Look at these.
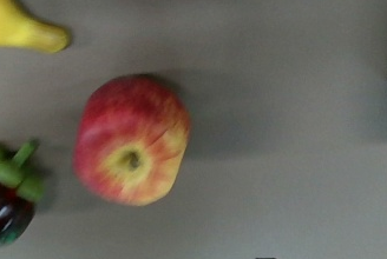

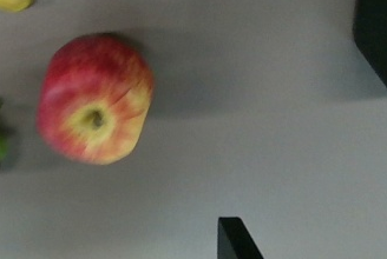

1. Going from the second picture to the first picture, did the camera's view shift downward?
no
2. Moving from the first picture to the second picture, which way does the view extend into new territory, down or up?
down
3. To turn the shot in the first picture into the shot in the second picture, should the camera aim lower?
yes
